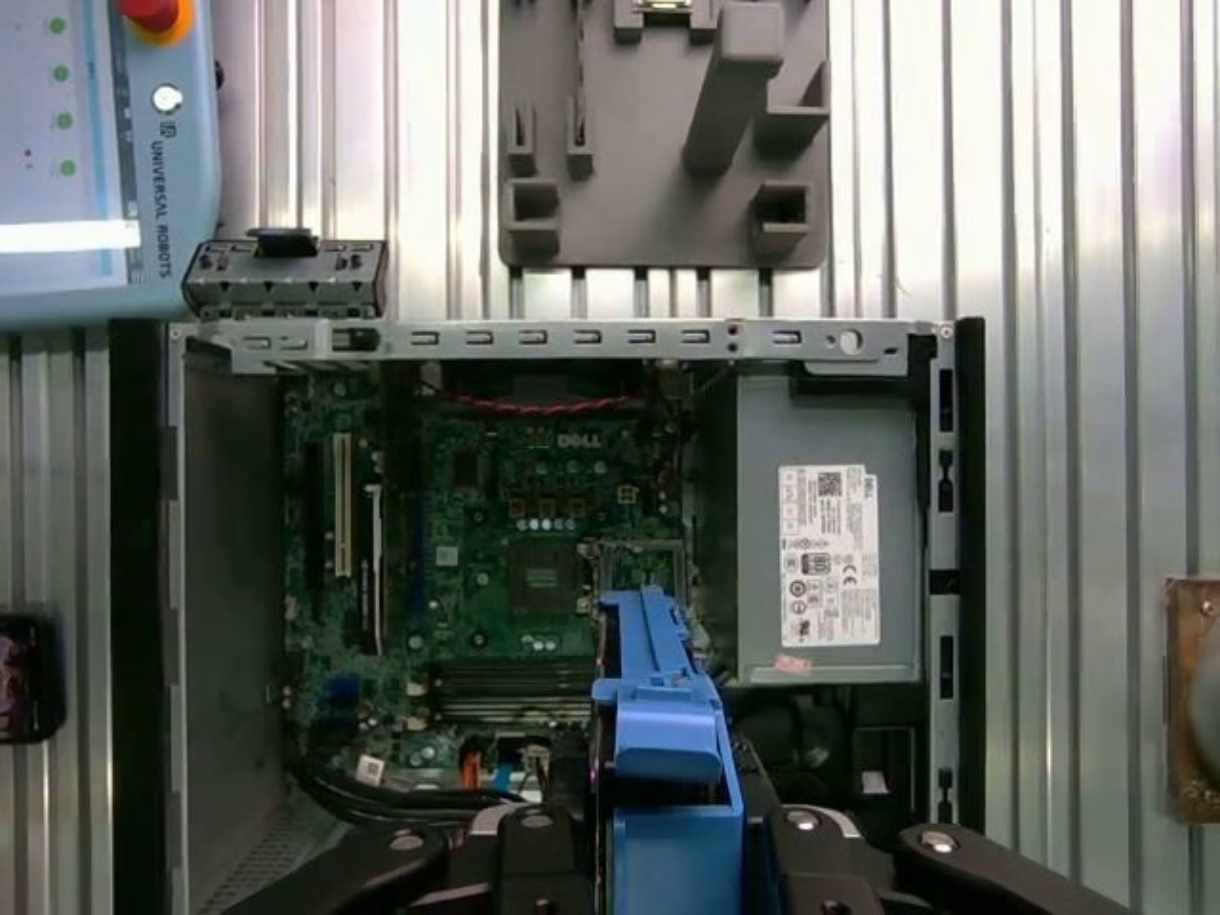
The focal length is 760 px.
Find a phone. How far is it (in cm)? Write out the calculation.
Location: (31, 677)
Edge pixels: (32, 614), (32, 742)
Apparent span = 742 - 614 = 128 px
True span ≈ 7.8 cm
Depth = focal length * true span / apparent span = 760 * 7.8 / 128 = 46.3 cm
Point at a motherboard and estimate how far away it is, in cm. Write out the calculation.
Location: (460, 528)
Edge pixels: (285, 579), (687, 582)
Apparent span = sqrt((687 - 285)^2 + (582 - 579)^2) = 402 px
True span ≈ 24.3 cm
Depth = focal length * true span / apparent span = 760 * 24.3 / 402 = 45.9 cm
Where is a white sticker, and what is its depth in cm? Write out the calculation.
Location: (828, 504)
Edge pixels: (827, 465), (831, 644)
Apparent span = sqrt((831 - 827)^2 + (644 - 465)^2) = 179 px
True span ≈ 7.7 cm
Depth = focal length * true span / apparent span = 760 * 7.7 / 179 = 32.7 cm
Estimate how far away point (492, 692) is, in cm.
45.5
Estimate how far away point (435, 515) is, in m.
0.46
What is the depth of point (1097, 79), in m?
0.48
